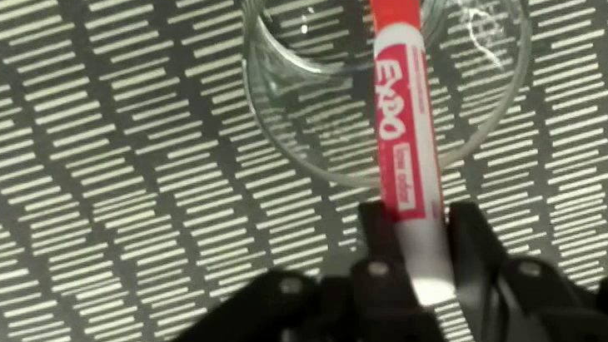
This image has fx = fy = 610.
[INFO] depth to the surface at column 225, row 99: 26.0 cm
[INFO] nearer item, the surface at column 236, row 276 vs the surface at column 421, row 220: the surface at column 421, row 220
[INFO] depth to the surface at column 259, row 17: 24.4 cm
